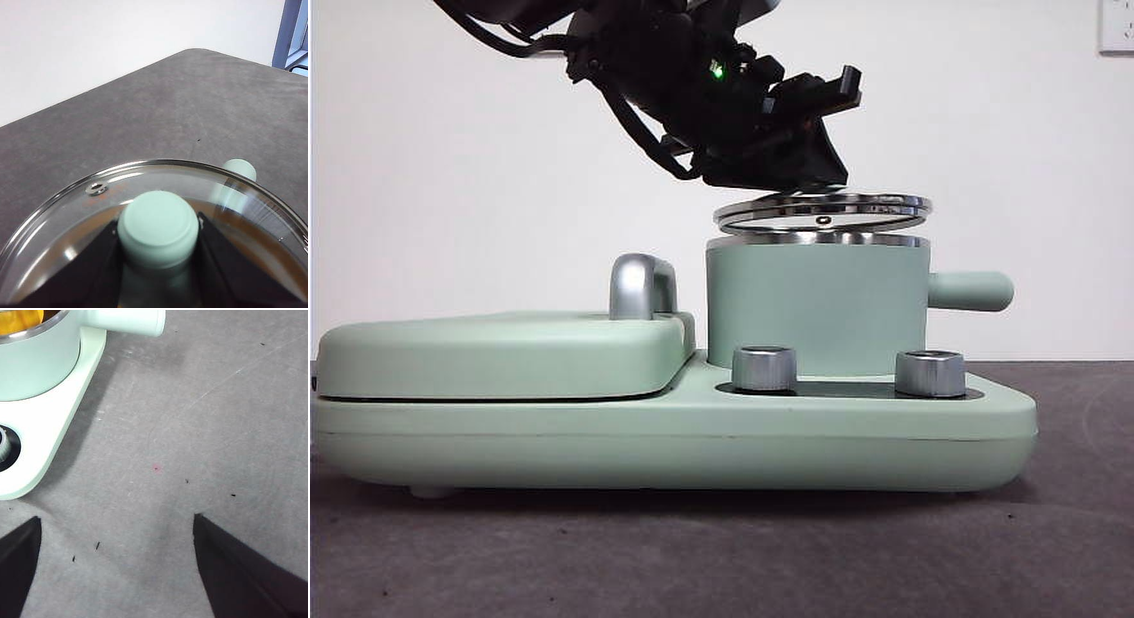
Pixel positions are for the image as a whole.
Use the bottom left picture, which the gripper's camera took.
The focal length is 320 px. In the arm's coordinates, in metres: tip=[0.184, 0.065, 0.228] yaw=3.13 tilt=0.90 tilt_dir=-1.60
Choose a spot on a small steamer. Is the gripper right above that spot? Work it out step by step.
Small steamer: pixel (2, 357)
Going straight down, the gripper lands at: (109, 593)
Gap right in the image ≈ -0.096 m
Gap up in the image ≈ 0.167 m
Image right, in the arm's axes = (cos(yaw), sin(yaw)) = (cos(3.13), sin(3.13)) = (-1.000, 0.012)
Image up, in the arm's axes = (-sin(yaw), cos(yaw)) = (-0.012, -1.000)
Move = gap right × image right + gap up × image up = -0.096 × (-1.000, 0.012) + 0.167 × (-0.012, -1.000) = (0.094, -0.168) m
New position = tip + move = (0.184, 0.065) + (0.094, -0.168) = (0.278, -0.103) m
Length of the move = √(0.094² + (-0.168)²) = 0.193 m
Lined up (within 0.02 m)? 0.193 ≥ 0.02, so no
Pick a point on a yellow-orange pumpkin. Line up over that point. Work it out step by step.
Yellow-orange pumpkin: pixel (3, 324)
Going straight down, the gripper lands at: (109, 593)
Gap right in the image ≈ -0.112 m
Gap up in the image ≈ 0.231 m
Image right, in the arm's axes = (cos(yaw), sin(yaw)) = (cos(3.13), sin(3.13)) = (-1.000, 0.012)
Image up, in the arm's axes = (-sin(yaw), cos(yaw)) = (-0.012, -1.000)
Move = gap right × image right + gap up × image up = -0.112 × (-1.000, 0.012) + 0.231 × (-0.012, -1.000) = (0.109, -0.232) m
New position = tip + move = (0.184, 0.065) + (0.109, -0.232) = (0.293, -0.167) m
Length of the move = √(0.109² + (-0.232)²) = 0.256 m
Lined up to begin with (within 0.02 m)? 0.256 ≥ 0.02, so no
